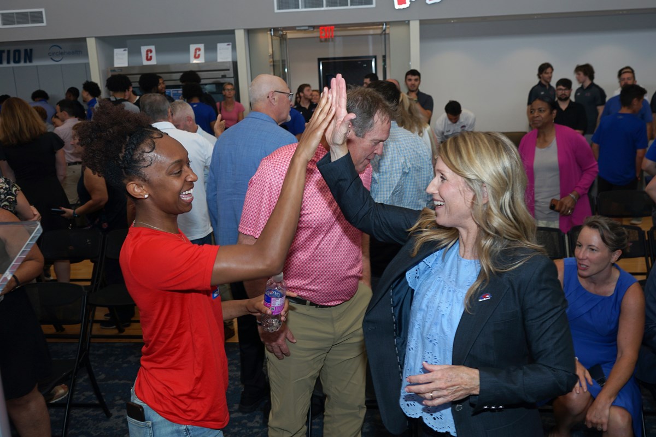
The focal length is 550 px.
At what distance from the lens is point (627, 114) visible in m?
6.12

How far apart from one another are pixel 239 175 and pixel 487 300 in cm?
191

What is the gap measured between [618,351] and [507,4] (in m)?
7.37

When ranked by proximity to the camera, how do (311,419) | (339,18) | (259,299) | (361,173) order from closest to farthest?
(259,299) → (361,173) → (311,419) → (339,18)

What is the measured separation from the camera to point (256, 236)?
2096 mm

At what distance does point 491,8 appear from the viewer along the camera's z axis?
28.3 ft

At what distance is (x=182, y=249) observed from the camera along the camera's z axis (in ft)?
4.81

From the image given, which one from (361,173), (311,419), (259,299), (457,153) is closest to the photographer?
(457,153)

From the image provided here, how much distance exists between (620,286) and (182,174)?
6.92 ft

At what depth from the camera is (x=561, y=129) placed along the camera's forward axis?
410cm

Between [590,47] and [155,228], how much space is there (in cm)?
1013

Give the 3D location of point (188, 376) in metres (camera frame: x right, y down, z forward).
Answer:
(-0.41, 0.46, 1.61)

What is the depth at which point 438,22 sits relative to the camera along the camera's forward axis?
961cm

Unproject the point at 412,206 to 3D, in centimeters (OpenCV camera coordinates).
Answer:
(50, -7, 328)

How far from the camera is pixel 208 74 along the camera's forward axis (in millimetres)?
9266

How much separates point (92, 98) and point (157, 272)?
6373 millimetres

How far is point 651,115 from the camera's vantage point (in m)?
7.94

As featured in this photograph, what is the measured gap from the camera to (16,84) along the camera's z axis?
10562 millimetres

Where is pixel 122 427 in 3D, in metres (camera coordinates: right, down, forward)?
(-1.16, 1.18, 3.11)

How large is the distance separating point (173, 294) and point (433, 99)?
942 centimetres

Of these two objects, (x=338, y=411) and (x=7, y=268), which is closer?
(x=7, y=268)

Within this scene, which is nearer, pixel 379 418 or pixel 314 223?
pixel 314 223

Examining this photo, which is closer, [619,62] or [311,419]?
[311,419]
